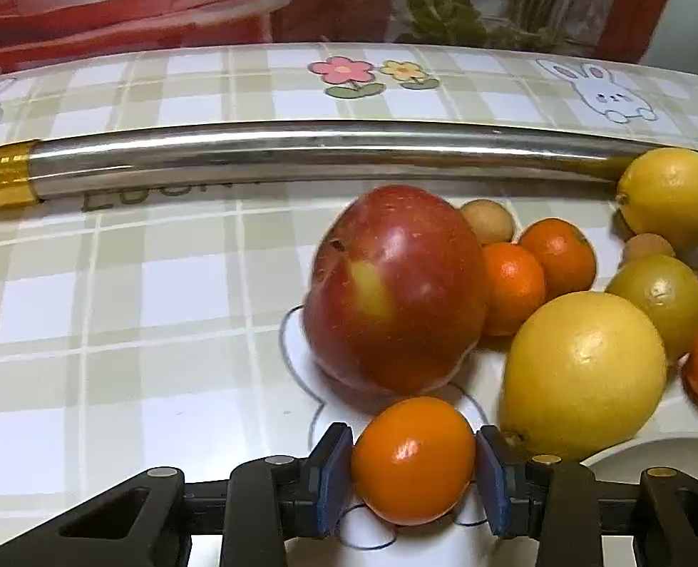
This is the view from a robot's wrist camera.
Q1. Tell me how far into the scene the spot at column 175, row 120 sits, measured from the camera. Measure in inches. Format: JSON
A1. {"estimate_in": 10.7}

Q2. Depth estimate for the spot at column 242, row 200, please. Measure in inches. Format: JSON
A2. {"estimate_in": 9.3}

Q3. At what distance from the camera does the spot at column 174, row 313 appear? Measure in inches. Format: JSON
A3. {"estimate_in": 7.7}

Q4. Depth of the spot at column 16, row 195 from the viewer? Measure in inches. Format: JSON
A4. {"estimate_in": 8.3}

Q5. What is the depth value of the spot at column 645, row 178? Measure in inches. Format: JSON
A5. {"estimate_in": 8.8}

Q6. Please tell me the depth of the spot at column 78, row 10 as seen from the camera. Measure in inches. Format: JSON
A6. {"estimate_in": 16.4}

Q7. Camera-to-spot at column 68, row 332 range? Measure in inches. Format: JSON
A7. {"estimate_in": 7.3}

